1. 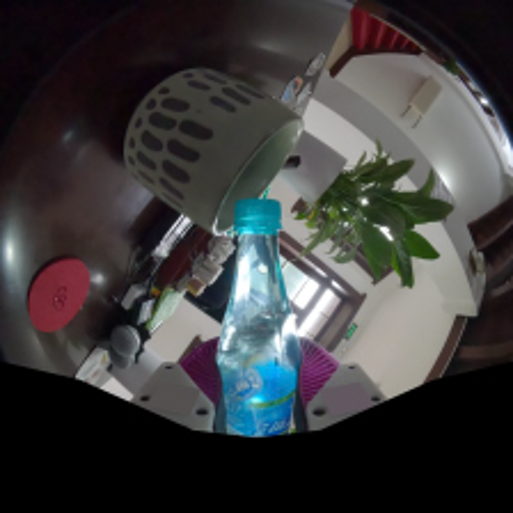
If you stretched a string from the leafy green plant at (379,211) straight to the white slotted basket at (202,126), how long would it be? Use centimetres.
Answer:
Approx. 40.1 centimeters.
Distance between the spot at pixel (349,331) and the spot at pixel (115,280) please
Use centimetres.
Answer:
Approx. 377.3 centimeters.
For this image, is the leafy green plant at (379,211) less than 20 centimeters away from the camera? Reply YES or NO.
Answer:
NO.
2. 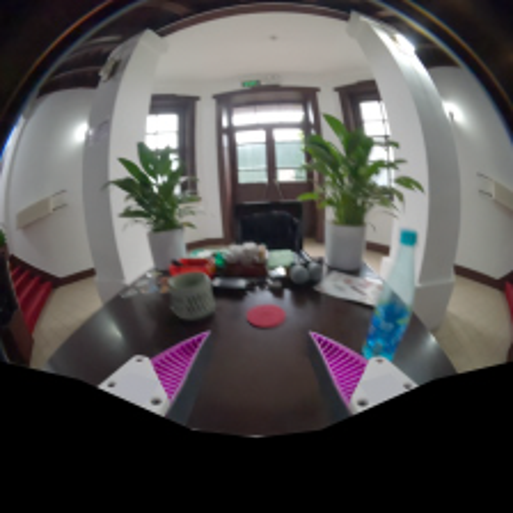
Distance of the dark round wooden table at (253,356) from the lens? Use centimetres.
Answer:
Approx. 33.3 centimeters.
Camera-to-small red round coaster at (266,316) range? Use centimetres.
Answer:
Approx. 43.6 centimeters.
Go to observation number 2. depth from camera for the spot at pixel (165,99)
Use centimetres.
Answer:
Approx. 228.2 centimeters.
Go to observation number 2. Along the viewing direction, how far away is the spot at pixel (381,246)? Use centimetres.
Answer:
Approx. 285.8 centimeters.
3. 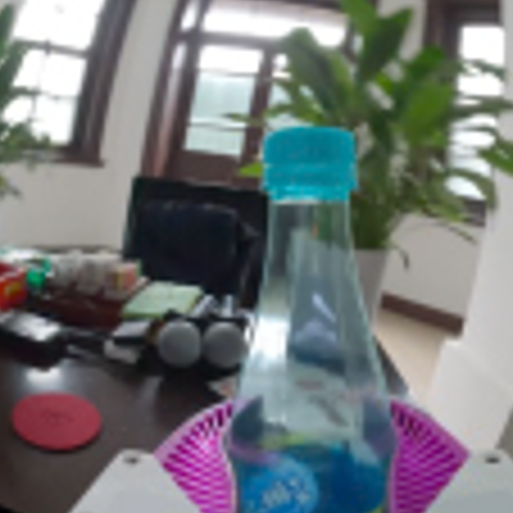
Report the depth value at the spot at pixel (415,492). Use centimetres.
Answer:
Approx. 7.6 centimeters.
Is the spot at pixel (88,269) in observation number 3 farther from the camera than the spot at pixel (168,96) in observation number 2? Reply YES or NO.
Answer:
NO.
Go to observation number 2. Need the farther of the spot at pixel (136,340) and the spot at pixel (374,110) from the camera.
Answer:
The spot at pixel (374,110).
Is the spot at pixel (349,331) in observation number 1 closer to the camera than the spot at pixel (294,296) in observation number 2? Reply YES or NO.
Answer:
NO.
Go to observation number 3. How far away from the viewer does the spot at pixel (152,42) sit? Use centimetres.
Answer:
Approx. 310.1 centimeters.
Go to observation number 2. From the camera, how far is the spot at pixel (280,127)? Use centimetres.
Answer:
Approx. 308.2 centimeters.
